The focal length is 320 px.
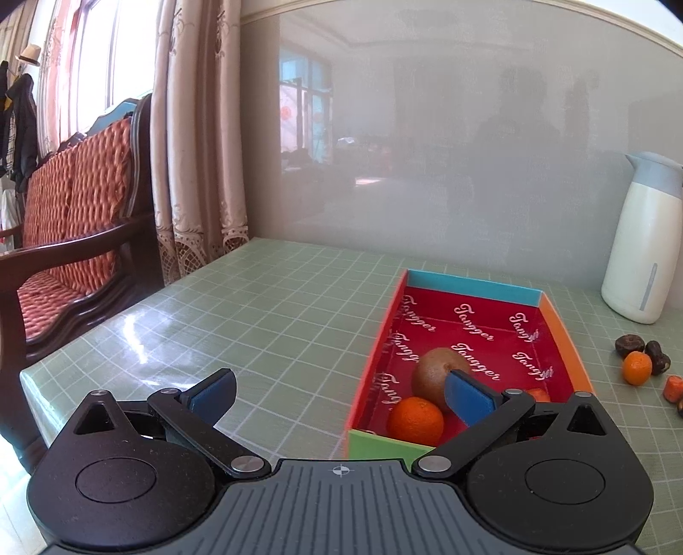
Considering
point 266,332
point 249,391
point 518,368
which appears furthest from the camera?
point 266,332

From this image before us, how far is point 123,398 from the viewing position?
22.2 cm

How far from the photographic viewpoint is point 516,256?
0.507 metres

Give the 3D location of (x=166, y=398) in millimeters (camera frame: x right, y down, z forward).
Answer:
(-54, 32, 84)

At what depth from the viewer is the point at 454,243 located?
547 mm

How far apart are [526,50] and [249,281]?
1.979 ft

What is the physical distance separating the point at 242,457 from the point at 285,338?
0.263m

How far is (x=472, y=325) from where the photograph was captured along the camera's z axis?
0.345 meters

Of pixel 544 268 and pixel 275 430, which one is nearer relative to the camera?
pixel 275 430

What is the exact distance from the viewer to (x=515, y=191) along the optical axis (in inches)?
18.45

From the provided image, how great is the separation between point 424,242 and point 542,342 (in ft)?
1.069

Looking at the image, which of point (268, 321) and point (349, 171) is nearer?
point (268, 321)

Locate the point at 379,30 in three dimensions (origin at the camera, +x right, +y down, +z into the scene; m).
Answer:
(0.070, -0.486, 0.434)

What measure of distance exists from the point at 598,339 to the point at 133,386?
0.528 meters

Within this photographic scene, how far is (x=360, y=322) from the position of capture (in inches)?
13.99

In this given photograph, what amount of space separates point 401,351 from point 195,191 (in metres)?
0.522

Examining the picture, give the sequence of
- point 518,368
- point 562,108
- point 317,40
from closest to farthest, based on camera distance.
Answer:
point 518,368 → point 562,108 → point 317,40

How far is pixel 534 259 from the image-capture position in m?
0.495

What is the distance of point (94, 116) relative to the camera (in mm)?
962

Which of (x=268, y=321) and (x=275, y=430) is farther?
(x=268, y=321)

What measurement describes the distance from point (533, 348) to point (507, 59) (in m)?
0.466

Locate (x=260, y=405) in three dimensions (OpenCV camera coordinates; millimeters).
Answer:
(-64, 88, 237)

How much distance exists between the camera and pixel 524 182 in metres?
0.455
